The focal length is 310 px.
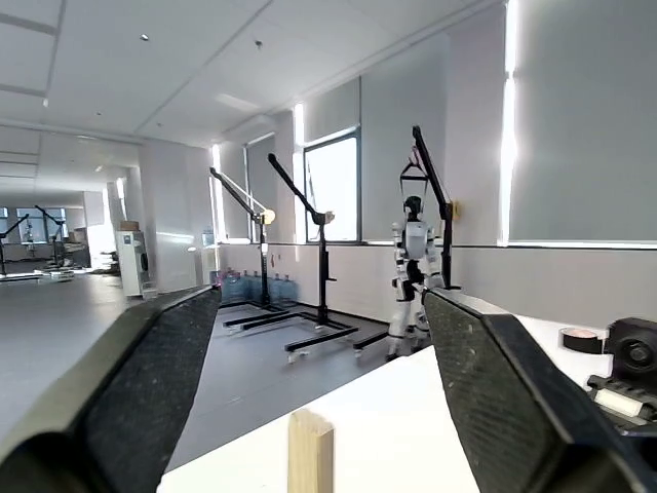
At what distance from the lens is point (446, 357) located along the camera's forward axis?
8.4 centimetres

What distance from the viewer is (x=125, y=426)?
61mm

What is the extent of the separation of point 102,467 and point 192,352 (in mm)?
30

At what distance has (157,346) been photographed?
65 millimetres

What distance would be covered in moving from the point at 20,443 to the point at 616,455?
86 millimetres

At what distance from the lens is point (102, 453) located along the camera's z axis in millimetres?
54

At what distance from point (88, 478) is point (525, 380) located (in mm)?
76

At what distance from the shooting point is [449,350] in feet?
0.270

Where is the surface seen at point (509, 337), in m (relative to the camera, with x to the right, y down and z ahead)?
(0.035, 0.013, 0.061)

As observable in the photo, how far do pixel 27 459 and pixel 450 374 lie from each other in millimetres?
85

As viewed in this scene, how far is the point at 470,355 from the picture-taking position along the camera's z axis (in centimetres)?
7.2

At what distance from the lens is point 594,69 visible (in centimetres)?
182.1

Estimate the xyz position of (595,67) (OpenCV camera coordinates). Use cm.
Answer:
(157.9, -119.2, 181.6)

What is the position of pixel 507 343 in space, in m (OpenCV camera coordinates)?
(0.035, 0.014, 0.060)

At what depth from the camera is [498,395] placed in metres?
0.062

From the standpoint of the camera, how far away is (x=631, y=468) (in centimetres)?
4.7

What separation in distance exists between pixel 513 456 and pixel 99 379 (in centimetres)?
7.6
